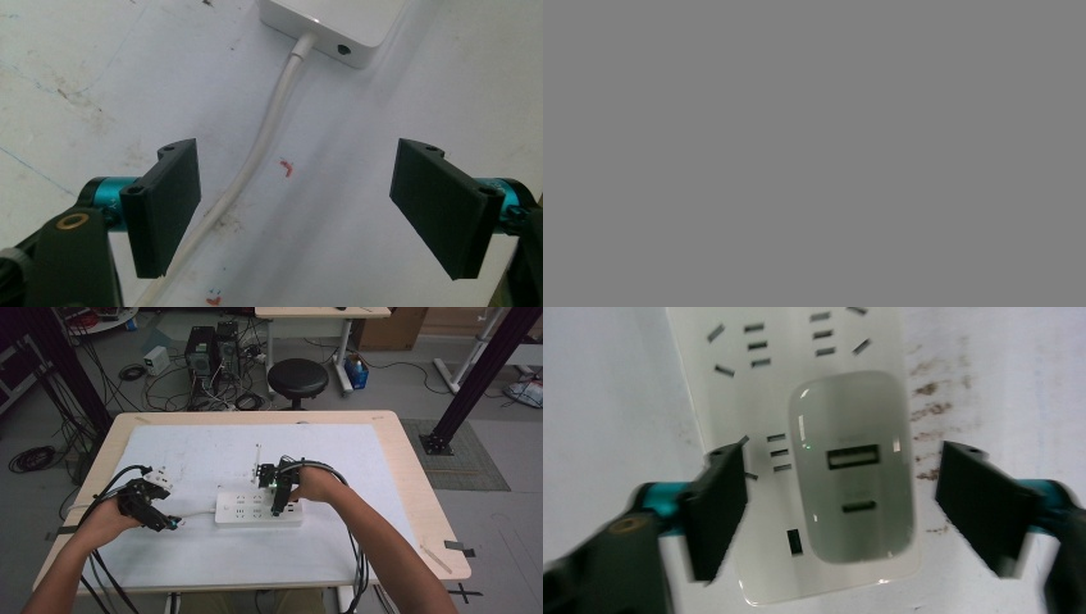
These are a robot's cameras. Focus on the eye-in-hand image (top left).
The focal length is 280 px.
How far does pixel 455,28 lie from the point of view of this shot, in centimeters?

18.7 cm.

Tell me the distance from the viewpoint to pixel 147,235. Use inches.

2.9 in.

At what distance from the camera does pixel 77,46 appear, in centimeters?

20.6 cm.

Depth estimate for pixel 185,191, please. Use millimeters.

95 mm.

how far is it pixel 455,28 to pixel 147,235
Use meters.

0.222 m.

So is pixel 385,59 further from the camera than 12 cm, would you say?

Yes.

